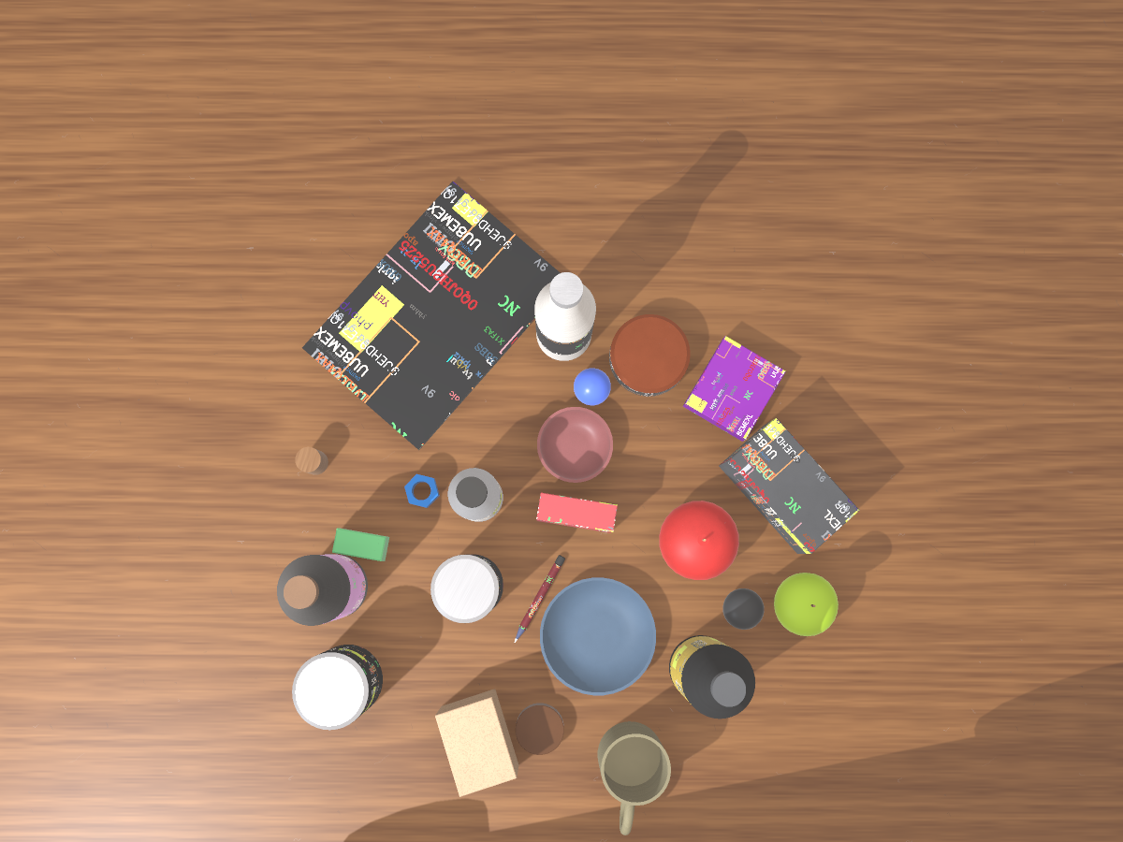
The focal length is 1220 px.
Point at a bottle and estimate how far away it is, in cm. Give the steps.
Location: (321, 588)
Edges: (322, 555), (322, 623)
Size in pixels = 623 - 555 = 68 px
True size ~ 6.4 cm
Depth = focal length * true size / size in pixels = 1220 * 6.4 / 68 = 114.8 cm
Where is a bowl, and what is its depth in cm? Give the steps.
Location: (575, 444)
Edges: (537, 444), (612, 444)
Size in pixels = 612 - 537 = 75 px
True size ~ 8.0 cm
Depth = focal length * true size / size in pixels = 1220 * 8.0 / 75 = 130.1 cm
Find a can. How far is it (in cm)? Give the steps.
Location: (337, 687)
Edges: (321, 653), (354, 720)
Size in pixels = sqrt((354 - 321)**2 + (720 - 653)**2) = 75 px
True size ~ 7.2 cm
Depth = focal length * true size / size in pixels = 1220 * 7.2 / 75 = 117.1 cm
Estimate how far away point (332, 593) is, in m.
1.15
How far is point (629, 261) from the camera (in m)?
1.34
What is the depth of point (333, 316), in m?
1.32
